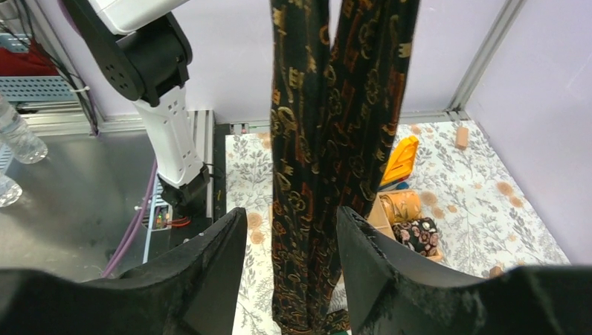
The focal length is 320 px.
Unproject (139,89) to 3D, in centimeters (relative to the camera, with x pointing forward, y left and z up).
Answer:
(36.7, 18.0, 8.9)

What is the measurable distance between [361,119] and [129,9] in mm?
290

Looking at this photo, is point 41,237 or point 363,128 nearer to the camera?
point 363,128

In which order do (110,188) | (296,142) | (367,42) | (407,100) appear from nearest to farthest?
(367,42) → (296,142) → (110,188) → (407,100)

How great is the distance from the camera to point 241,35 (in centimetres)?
72.8

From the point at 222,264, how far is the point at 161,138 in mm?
419

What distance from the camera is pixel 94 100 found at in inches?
31.30

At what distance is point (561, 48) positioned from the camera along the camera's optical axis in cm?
65.8

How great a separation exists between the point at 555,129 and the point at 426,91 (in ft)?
1.122

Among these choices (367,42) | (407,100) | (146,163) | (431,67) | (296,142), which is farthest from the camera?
(407,100)

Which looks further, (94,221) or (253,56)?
(253,56)

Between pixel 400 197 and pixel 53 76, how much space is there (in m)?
0.888

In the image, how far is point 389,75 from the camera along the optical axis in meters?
0.089

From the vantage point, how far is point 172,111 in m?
0.436

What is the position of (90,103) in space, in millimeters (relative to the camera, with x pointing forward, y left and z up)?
(781, 505, 158)

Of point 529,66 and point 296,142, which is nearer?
point 296,142

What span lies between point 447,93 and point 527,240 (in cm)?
46.5

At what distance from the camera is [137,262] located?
2.014ft

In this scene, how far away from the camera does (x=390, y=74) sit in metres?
0.088

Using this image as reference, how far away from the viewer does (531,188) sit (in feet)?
2.485

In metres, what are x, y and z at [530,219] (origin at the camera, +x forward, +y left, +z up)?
(0.725, -0.533, -0.119)

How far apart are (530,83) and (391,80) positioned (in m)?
0.840

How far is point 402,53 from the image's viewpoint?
0.271 ft
